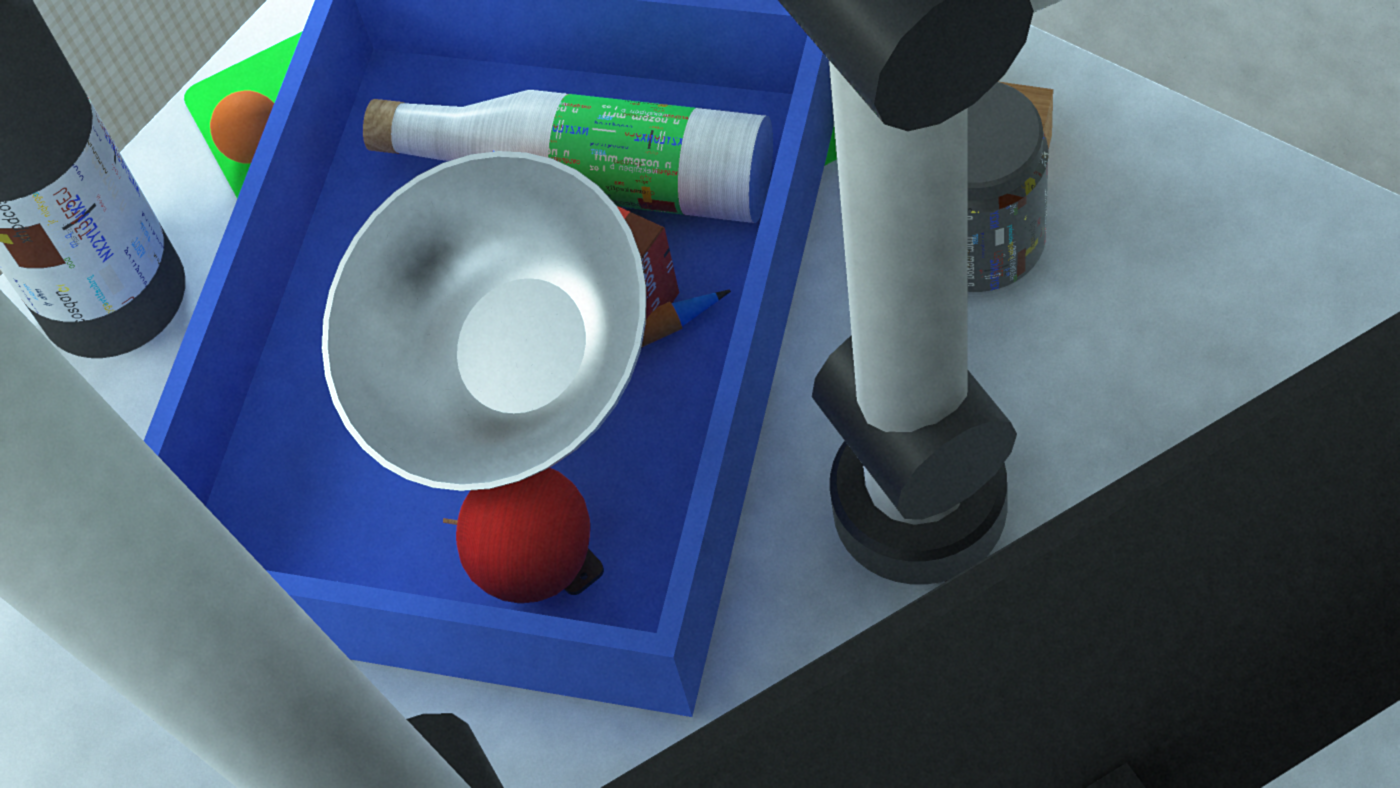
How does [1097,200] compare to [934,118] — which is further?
[1097,200]

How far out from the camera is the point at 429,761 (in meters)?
0.837

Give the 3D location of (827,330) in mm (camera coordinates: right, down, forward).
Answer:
(70, -35, 1237)

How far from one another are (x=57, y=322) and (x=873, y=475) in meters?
0.484

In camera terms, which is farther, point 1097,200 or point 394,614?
point 1097,200

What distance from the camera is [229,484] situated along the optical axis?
4.021 feet

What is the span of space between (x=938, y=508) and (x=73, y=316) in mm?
498

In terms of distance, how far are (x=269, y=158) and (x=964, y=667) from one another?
705mm

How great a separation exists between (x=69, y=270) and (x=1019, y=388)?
1.689 feet

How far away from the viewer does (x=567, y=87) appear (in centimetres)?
133.7

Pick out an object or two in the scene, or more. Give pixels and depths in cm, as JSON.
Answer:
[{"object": "bowl", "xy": [484, 321], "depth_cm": 118.1}, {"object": "bottle", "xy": [601, 146], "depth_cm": 124.1}]

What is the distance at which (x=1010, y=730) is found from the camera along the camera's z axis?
71.3 cm

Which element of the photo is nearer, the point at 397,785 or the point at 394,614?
the point at 397,785

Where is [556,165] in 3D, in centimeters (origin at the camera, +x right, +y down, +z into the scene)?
(-7.2, -11.5, 113.1)

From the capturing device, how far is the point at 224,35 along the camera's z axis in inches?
74.46

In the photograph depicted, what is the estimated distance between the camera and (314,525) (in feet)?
3.958

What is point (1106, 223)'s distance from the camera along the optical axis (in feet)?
4.102

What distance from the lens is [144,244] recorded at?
4.075 ft
